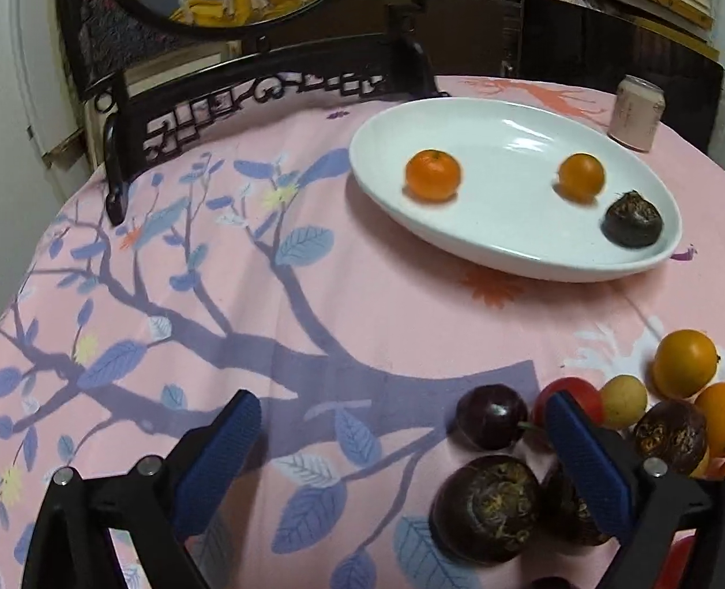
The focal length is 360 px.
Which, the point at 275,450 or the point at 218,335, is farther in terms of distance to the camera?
the point at 218,335

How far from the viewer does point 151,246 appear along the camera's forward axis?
238mm

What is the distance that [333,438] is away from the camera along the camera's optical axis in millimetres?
136

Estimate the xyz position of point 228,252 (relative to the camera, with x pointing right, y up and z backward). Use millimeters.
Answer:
(-89, 27, -220)

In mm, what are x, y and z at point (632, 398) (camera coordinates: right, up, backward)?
(113, -45, -114)

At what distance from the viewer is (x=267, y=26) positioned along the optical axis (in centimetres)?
28.2

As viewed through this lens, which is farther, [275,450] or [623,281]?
[623,281]

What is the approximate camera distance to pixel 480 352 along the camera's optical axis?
0.160 m

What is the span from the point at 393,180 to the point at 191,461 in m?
0.221

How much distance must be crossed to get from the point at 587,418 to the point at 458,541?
5.7cm

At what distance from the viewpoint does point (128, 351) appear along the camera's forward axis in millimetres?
175

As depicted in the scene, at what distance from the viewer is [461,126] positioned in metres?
0.304

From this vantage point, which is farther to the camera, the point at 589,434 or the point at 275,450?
the point at 275,450

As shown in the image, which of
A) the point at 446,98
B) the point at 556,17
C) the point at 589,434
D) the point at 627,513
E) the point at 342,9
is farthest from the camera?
the point at 556,17

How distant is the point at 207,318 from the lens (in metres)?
0.185

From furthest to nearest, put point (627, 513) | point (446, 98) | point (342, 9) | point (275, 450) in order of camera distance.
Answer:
point (342, 9)
point (446, 98)
point (275, 450)
point (627, 513)

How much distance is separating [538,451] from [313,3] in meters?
0.432

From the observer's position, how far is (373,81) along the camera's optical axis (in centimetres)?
38.5

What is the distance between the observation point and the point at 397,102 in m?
0.394

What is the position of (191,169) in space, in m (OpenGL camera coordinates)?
(-0.173, 0.122, -0.308)

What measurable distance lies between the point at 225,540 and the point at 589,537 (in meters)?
0.138

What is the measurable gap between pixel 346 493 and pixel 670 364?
0.158 m

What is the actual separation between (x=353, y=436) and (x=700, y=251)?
305mm
